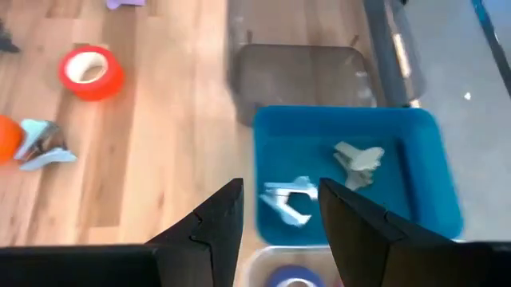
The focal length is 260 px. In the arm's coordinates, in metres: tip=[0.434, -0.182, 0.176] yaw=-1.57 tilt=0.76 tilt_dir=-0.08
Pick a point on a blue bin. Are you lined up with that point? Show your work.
Blue bin: pixel (432, 159)
Where the gripper would land if lowered straight down: (258, 226)
Offset right in the image: about 0.176 m
Offset up in the image: about 0.062 m
Image right, in the arm's axes = (cos(yaw), sin(yaw)) = (cos(-1.57), sin(-1.57)) = (0.001, -1.000)
Image up, in the arm's axes = (-sin(yaw), cos(yaw)) = (1.000, 0.001)
Move = offset right * image right + offset up * image up = 0.176 * (0.001, -1.000) + 0.062 * (1.000, 0.001) = (0.062, -0.176) m
New position = tip + move = (0.434, -0.182) + (0.062, -0.176) = (0.496, -0.358) m
Length of the move = sqrt(0.062^2 + (-0.176)^2) = 0.187 m
Lined up (within 0.02 m)? 0.187 >= 0.02, so no
